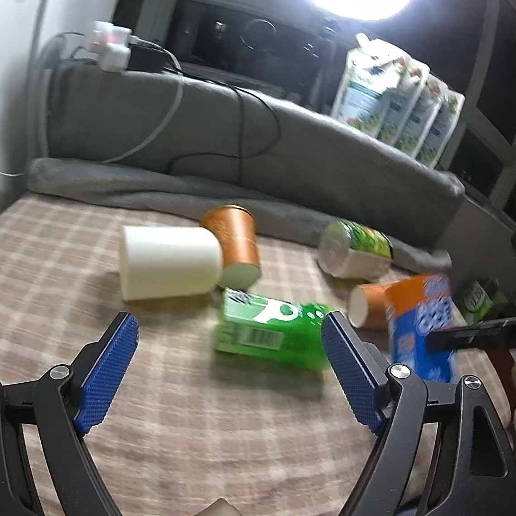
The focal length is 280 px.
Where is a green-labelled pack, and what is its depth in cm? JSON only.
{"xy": [279, 330], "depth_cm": 22.5}
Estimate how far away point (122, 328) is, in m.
0.101
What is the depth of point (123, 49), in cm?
30.9
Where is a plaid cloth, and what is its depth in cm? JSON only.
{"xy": [201, 424], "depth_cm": 18.4}
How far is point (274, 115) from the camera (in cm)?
37.8
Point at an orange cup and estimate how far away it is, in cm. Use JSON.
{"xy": [231, 224], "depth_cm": 32.7}
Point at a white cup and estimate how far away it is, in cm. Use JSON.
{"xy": [163, 261], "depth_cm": 24.5}
